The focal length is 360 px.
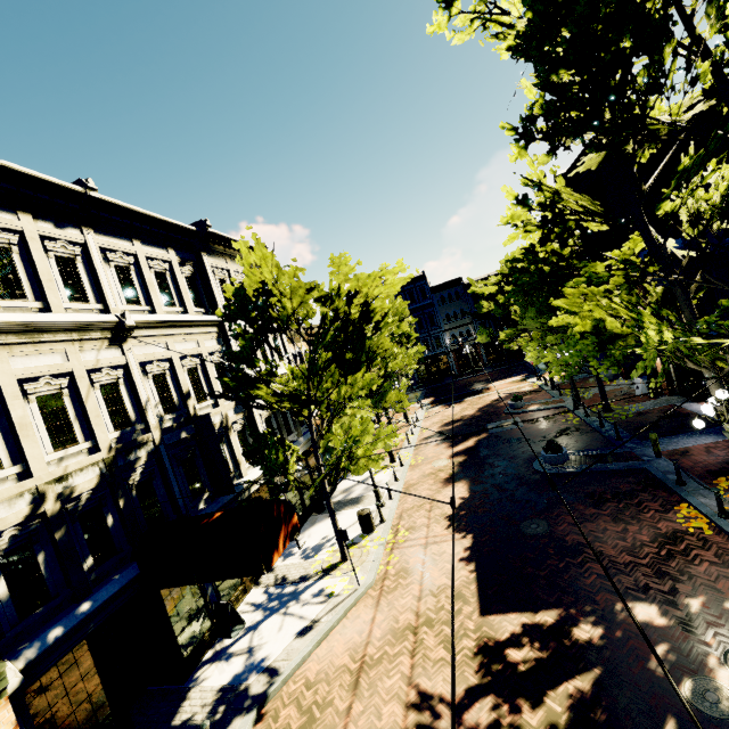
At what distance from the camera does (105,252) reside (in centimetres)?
1151

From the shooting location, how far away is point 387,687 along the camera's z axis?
324 inches

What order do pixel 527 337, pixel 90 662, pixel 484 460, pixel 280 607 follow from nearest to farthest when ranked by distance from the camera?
pixel 90 662 < pixel 280 607 < pixel 484 460 < pixel 527 337

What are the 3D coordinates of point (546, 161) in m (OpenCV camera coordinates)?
(5.49, -6.14, 11.02)

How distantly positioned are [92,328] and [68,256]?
7.39 feet

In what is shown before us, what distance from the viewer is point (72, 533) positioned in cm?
860

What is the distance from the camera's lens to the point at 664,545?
387 inches

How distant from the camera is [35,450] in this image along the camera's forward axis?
8203mm

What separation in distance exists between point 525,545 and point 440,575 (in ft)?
9.44

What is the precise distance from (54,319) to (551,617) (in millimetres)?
14213

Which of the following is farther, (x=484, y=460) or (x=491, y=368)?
(x=491, y=368)

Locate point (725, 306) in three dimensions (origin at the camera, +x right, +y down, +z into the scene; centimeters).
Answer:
(771, -123, 780)

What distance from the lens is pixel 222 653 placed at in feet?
35.0

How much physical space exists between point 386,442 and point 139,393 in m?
8.17

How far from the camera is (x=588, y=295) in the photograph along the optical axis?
11.9 meters

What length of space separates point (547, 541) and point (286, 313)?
1099cm

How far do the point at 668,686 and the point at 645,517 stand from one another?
18.2ft

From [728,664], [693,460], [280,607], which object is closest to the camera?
[728,664]

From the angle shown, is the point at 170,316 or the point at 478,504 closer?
the point at 170,316

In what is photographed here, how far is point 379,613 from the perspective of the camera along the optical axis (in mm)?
10539

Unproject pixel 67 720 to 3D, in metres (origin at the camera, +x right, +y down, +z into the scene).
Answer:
(-6.08, 7.30, 7.47)

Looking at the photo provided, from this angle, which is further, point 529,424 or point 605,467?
point 529,424

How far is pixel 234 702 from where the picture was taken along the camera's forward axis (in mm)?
8906
